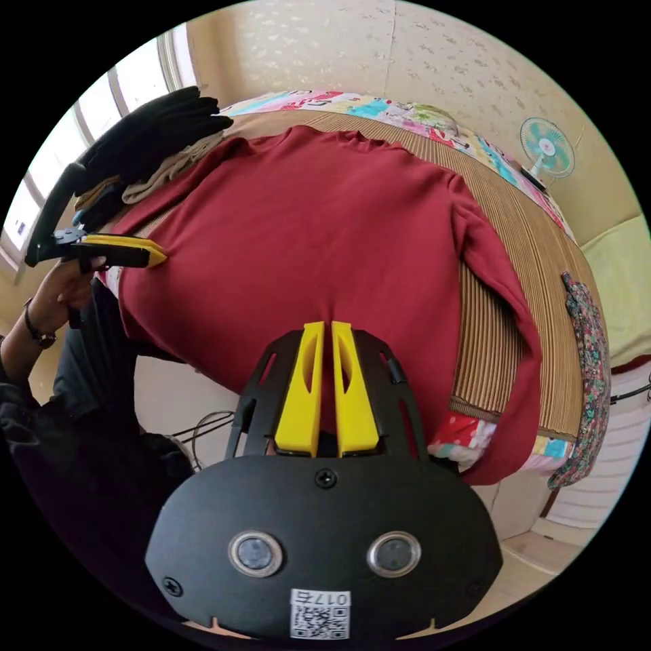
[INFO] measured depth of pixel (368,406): 7 cm
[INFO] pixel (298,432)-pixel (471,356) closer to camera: Pixel (298,432)
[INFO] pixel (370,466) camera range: 5 cm
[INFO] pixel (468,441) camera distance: 16 cm
